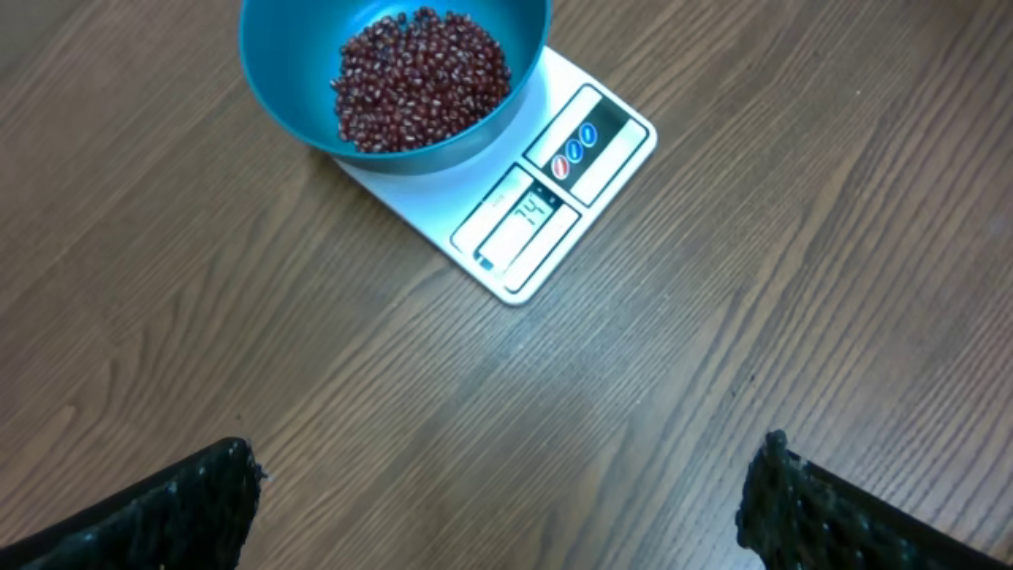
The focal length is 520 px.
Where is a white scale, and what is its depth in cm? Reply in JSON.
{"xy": [504, 220], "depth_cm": 32.7}
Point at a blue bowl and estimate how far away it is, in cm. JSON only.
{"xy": [293, 30], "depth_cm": 30.4}
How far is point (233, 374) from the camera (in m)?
0.340
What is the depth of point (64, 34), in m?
0.409
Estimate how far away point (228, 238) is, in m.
0.360
